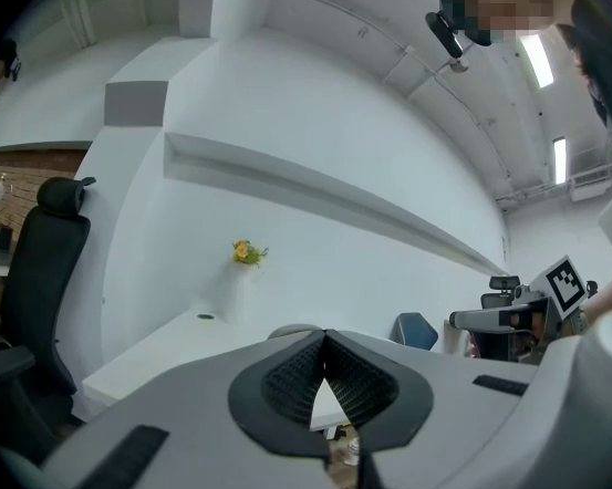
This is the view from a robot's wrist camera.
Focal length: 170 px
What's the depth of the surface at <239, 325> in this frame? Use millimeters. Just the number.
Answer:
586
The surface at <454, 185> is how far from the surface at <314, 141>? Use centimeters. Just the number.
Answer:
165.4
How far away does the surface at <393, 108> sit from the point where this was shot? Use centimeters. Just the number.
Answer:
120.6
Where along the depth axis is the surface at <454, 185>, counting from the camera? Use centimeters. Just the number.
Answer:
135.9
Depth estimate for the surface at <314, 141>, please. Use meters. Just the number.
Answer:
0.817
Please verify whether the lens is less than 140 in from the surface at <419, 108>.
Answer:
yes
